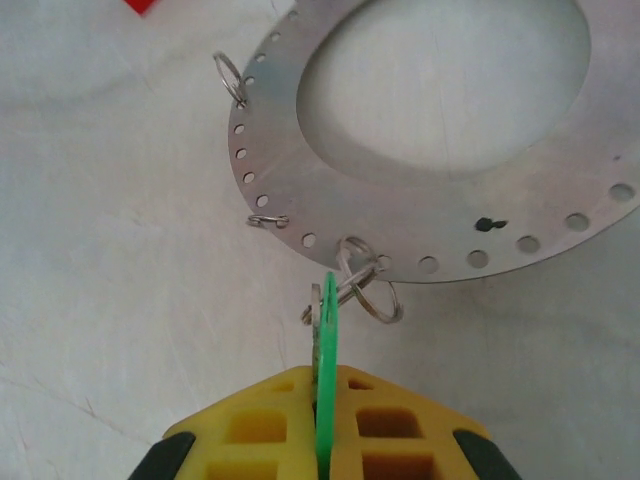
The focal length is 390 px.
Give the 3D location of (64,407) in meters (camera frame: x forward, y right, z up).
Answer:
(0.164, -0.106, -0.070)

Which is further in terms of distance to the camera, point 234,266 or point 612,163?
point 234,266

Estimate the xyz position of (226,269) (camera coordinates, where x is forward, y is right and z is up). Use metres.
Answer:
(0.149, -0.034, -0.011)

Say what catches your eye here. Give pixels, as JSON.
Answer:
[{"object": "green key", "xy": [326, 330]}, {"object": "keyring", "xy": [365, 280]}]

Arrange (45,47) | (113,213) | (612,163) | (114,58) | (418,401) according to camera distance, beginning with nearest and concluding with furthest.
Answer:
(418,401), (612,163), (113,213), (114,58), (45,47)

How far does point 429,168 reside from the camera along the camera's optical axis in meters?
0.128

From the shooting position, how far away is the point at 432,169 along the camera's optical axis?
128mm

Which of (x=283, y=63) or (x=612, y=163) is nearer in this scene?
(x=612, y=163)

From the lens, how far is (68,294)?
0.177m

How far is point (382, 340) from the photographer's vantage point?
0.402 ft

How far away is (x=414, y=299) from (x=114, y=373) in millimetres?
124

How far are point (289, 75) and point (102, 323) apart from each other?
128mm

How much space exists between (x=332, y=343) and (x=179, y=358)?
0.108 meters

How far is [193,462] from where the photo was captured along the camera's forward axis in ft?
0.186

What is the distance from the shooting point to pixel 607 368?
0.330 ft

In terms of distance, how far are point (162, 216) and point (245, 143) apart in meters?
0.053

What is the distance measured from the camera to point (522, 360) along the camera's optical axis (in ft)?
0.354

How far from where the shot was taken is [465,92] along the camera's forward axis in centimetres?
12.9
